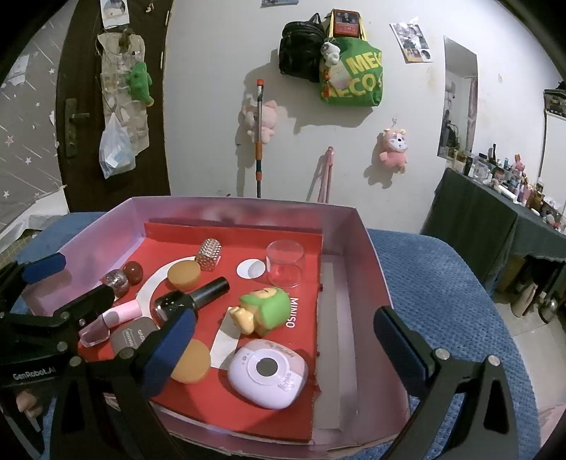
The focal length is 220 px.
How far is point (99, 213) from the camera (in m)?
0.38
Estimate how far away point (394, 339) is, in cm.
8.1
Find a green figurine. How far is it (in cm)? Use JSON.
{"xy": [267, 310], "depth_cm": 15.2}
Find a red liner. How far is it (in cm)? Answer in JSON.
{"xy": [311, 283], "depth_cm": 22.0}
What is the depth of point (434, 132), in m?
0.94
